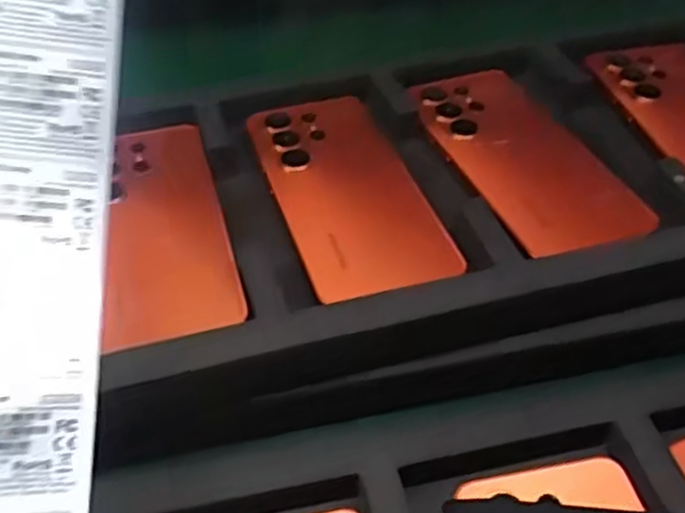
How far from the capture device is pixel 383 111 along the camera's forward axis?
1.478 ft

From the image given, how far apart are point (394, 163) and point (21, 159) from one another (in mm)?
238

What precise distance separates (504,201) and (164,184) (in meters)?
0.189

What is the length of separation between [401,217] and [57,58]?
0.204 meters

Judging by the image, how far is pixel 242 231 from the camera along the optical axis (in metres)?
0.380

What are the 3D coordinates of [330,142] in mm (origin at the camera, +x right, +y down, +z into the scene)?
(-7, -68, 439)

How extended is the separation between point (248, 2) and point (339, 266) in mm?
1047

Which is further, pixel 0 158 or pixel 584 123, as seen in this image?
pixel 584 123

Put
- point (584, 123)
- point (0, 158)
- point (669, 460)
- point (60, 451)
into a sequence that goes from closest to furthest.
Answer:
point (60, 451) < point (0, 158) < point (669, 460) < point (584, 123)

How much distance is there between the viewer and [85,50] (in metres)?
0.238

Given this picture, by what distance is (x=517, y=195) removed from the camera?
40.5 cm

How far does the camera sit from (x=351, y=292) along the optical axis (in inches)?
13.86

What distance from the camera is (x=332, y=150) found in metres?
0.433

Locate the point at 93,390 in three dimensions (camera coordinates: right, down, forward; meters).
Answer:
(-0.073, 0.039, 0.210)

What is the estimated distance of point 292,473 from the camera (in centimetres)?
32.2

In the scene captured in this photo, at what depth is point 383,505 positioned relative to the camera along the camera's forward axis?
299 millimetres

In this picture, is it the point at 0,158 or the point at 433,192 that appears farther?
the point at 433,192

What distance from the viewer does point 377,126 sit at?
452 millimetres

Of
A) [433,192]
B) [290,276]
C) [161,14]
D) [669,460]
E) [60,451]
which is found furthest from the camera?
[161,14]

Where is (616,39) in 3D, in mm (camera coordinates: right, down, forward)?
(182, -145, 499)

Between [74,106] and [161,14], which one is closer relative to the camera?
[74,106]

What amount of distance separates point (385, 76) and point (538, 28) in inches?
4.70

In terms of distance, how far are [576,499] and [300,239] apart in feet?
0.583
